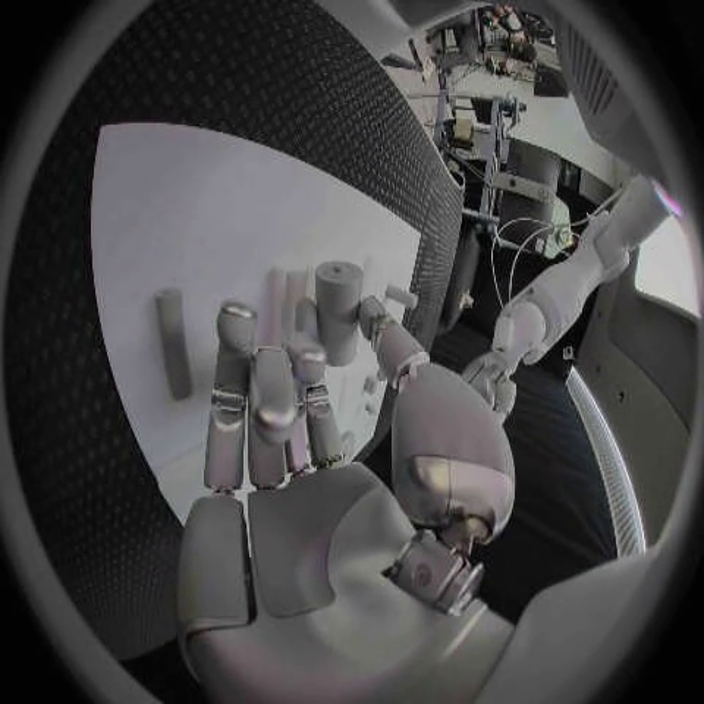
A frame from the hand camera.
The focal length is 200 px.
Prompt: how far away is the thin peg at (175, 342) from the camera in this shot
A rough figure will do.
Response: I'd say 0.09 meters.

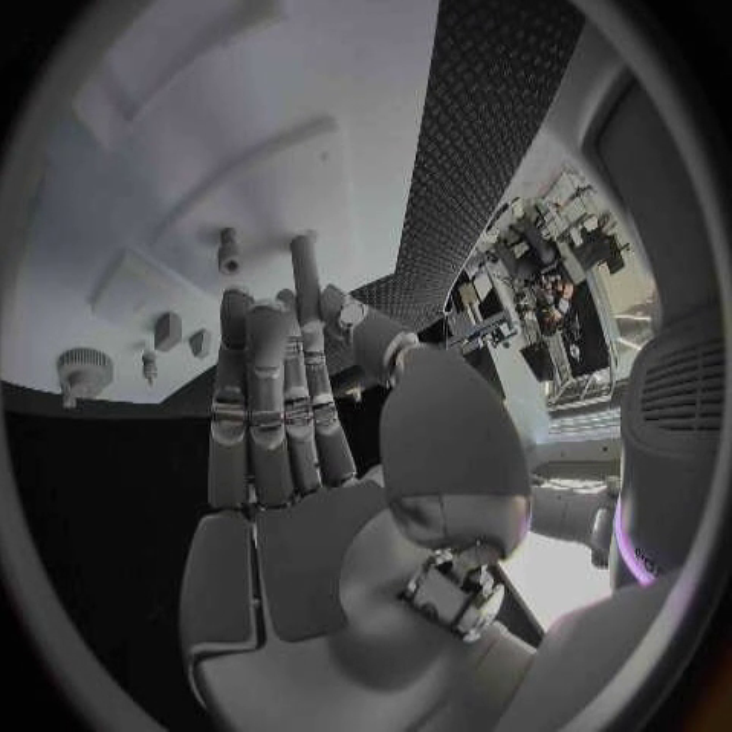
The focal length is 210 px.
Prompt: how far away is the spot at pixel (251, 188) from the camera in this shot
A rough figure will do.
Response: I'd say 0.08 meters.

